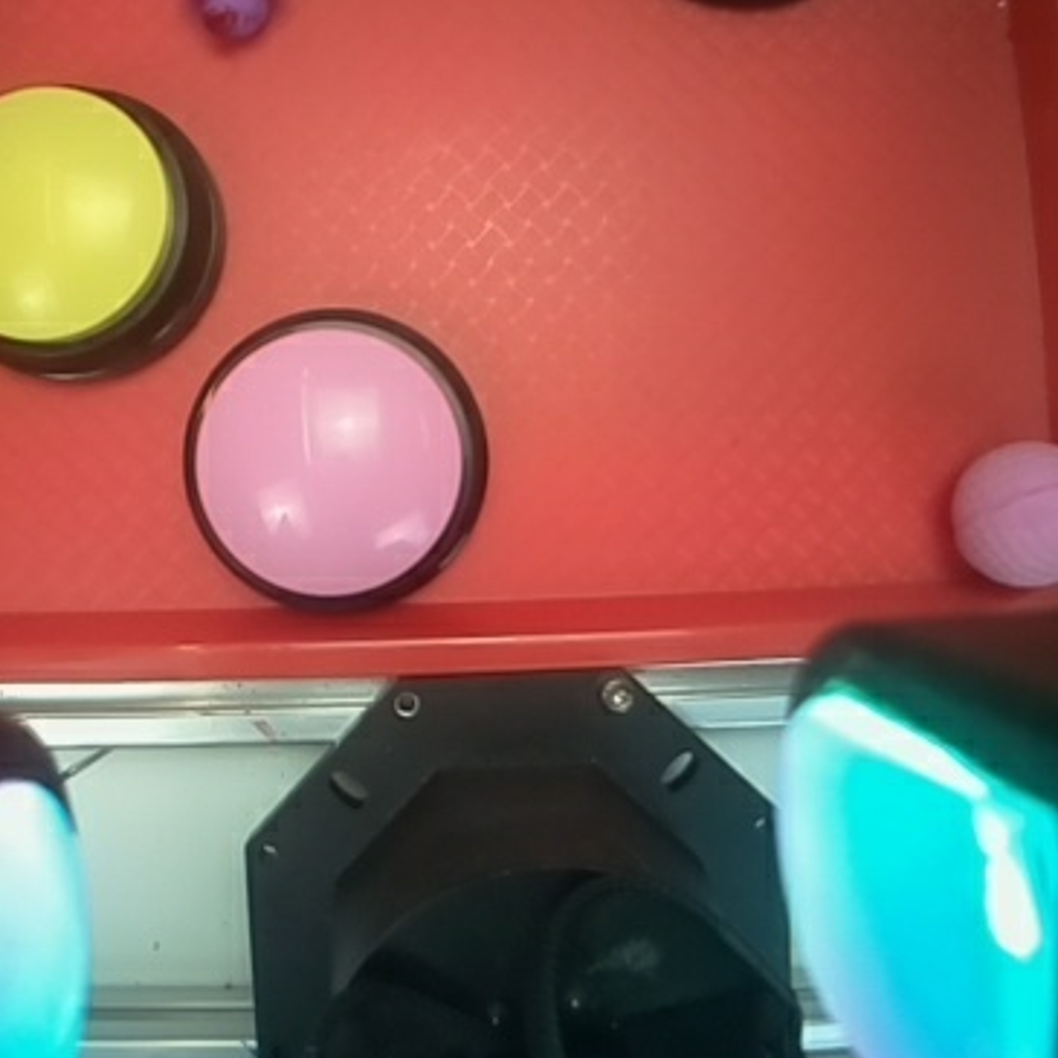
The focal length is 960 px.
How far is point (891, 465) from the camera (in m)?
0.305
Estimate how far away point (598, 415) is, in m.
0.304
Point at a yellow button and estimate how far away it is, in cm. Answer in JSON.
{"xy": [53, 218], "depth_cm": 27.5}
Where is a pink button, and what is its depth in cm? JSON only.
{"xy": [337, 462], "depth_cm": 26.4}
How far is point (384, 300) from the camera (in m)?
0.309
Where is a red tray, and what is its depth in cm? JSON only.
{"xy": [433, 123], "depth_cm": 31.1}
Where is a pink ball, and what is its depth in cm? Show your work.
Pixel: (1030, 514)
Edge pixels: (1029, 442), (1029, 589)
Size in pixels = 589 - 442 = 147 px
True size: about 4.4 cm
Distance = focal length * true size / size in pixels = 960 * 4.4 / 147 = 28.7 cm
